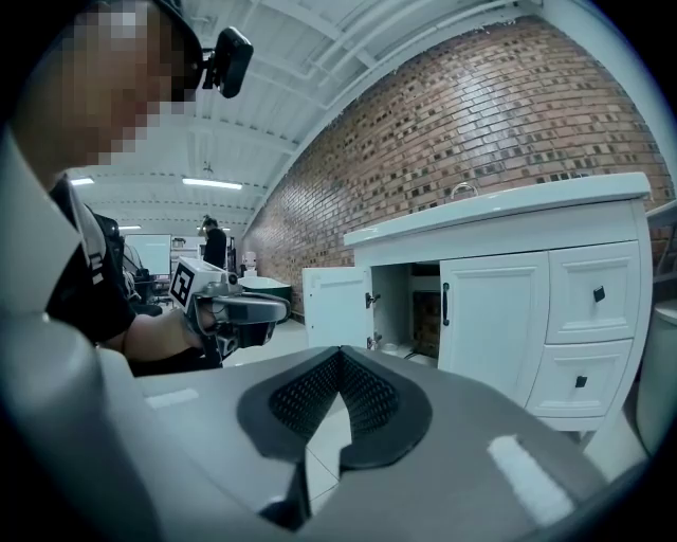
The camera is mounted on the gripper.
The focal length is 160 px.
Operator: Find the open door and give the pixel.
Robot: <335, 307>
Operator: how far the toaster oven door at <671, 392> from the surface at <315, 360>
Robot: can't see any toaster oven door
